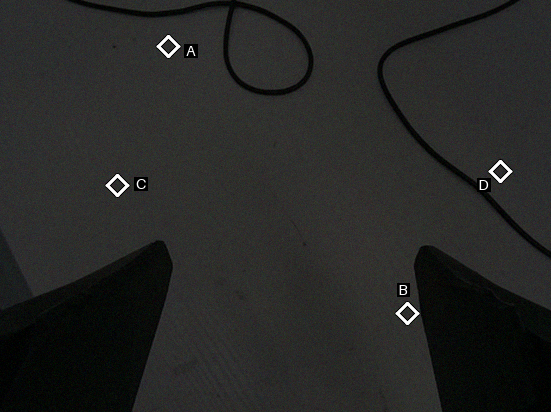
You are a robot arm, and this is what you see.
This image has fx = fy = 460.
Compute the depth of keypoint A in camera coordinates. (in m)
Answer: about 0.320 m
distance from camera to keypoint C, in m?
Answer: about 0.300 m
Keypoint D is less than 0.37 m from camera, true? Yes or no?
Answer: yes
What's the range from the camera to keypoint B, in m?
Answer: about 0.263 m
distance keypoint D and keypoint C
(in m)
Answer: about 0.240 m
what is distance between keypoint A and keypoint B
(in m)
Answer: about 0.233 m
